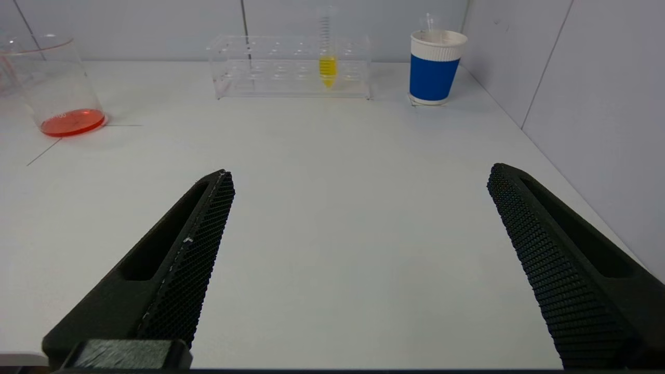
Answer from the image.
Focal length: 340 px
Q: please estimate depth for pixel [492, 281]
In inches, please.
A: 10.1 inches.
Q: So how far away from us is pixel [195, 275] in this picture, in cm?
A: Around 9.1 centimetres.
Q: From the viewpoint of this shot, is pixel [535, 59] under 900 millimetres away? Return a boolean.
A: true
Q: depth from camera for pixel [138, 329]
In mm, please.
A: 67 millimetres, roughly.
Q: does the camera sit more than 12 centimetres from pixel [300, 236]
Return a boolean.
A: true
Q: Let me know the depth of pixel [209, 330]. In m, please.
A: I'd say 0.224 metres.
